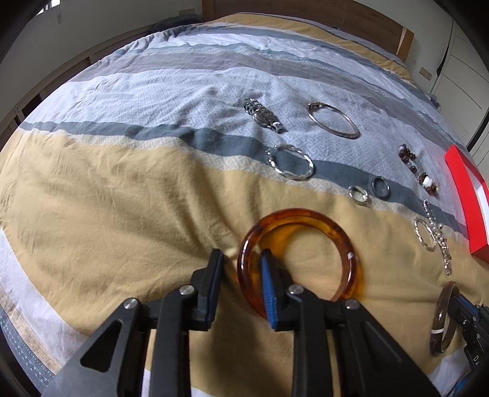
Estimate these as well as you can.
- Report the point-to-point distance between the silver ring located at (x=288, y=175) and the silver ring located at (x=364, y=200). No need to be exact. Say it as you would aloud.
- Seven centimetres.
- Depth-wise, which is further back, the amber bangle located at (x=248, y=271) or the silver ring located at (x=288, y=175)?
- The silver ring.
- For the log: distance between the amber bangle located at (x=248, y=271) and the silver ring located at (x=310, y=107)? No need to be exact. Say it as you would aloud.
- Twenty centimetres.
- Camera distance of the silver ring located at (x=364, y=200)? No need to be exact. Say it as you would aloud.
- Thirteen centimetres.
